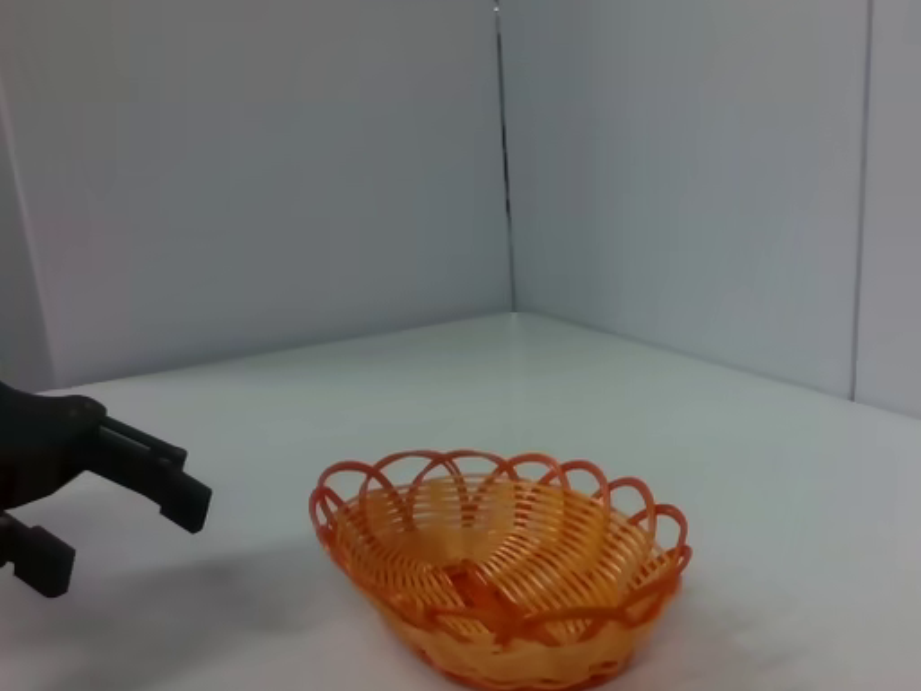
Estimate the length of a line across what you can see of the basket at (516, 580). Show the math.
Actual size ~ 12.5 cm
Edges: (340, 565), (678, 584)
Size in pixels = sqrt((678 - 340)**2 + (584 - 565)**2) = 339 px
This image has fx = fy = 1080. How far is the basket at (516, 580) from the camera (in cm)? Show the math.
Distance = focal length * actual size / size in pixels = 1080 * 12.5 / 339 = 39.8 cm
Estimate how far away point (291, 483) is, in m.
0.596
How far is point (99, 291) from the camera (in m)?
0.844
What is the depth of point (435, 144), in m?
0.951
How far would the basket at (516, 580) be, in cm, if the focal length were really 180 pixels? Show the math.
Distance = focal length * actual size / size in pixels = 180 * 12.5 / 339 = 6.6 cm
